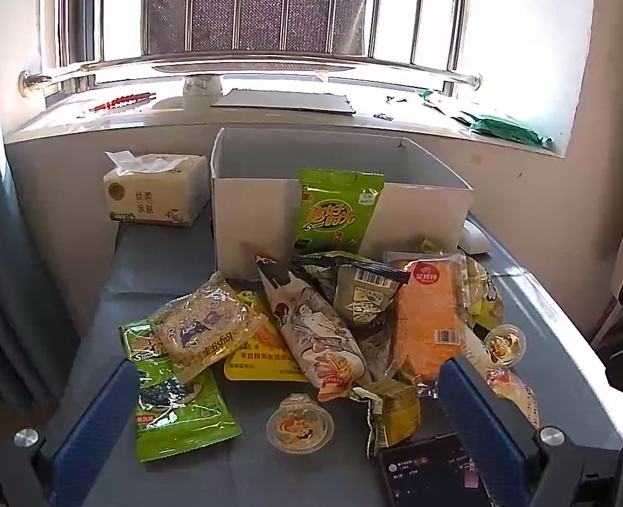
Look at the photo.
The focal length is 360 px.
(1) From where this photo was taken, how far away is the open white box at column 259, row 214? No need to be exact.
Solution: 14 inches.
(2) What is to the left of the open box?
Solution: A pack of tissues is next to the box on its left.
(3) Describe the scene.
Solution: A pile of snack packets and small tubs sits on a grey-covered surface in front of an open white box. Behind it is a bright window with bars and a sill holding a few items. Two dark blue gripper fingers reach in from the bottom of the view.
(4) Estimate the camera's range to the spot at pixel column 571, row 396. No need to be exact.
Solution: 11 inches.
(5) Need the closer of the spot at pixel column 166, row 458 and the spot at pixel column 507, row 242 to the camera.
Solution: The spot at pixel column 166, row 458.
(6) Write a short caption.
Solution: A gripper approaches an assortment of packaged snacks beneath a sunny window.
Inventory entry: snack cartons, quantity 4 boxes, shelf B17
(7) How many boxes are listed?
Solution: The entry lists 4 boxes.
